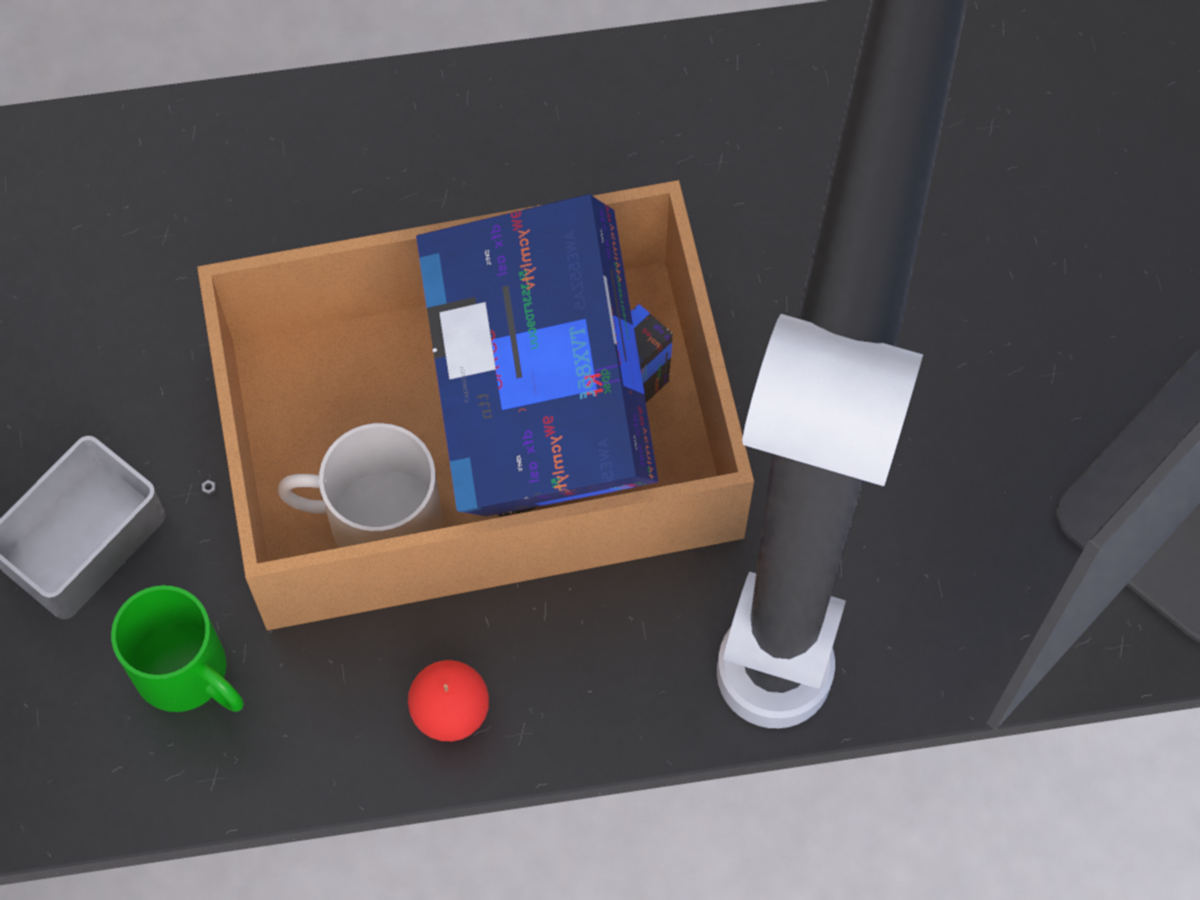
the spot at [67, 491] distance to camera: 1.84 metres
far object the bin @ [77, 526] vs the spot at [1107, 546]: the bin @ [77, 526]
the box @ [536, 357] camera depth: 1.69 metres
